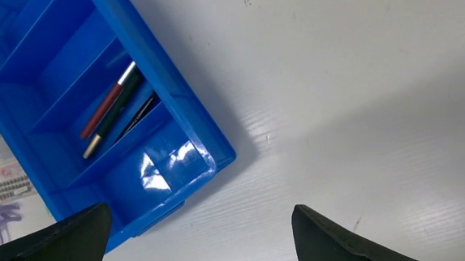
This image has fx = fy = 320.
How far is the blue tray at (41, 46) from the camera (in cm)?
36.3
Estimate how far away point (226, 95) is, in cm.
35.2
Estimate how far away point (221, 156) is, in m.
0.325
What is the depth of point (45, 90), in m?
0.430
